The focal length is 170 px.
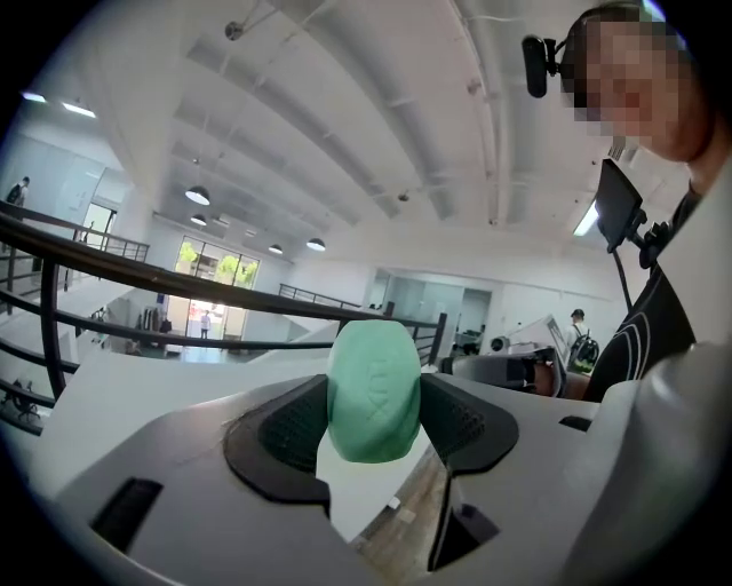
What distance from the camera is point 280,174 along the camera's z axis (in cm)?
351.1

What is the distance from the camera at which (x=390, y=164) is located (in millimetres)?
2950

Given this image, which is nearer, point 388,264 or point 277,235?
point 388,264

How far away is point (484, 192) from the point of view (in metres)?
2.570

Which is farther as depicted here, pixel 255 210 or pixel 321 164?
pixel 255 210

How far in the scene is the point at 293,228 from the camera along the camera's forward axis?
21.617ft

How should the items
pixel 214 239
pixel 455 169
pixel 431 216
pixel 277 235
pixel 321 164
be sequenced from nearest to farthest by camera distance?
1. pixel 455 169
2. pixel 321 164
3. pixel 431 216
4. pixel 214 239
5. pixel 277 235

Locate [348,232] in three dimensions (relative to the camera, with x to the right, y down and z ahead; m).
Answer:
(-0.752, -2.096, 5.909)

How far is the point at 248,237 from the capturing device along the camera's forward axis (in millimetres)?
5944

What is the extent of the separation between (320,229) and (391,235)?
3.072 metres

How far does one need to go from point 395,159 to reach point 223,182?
5013 mm

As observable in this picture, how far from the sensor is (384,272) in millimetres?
6687

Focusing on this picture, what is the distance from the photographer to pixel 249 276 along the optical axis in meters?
6.702

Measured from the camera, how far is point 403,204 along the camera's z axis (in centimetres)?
418.9

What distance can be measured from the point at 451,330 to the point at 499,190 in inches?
168.41

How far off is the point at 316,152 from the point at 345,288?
3.918 m

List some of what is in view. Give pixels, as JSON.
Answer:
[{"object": "soap", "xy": [372, 390]}]

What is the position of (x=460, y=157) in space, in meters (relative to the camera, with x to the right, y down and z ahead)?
(1.498, -2.228, 2.237)
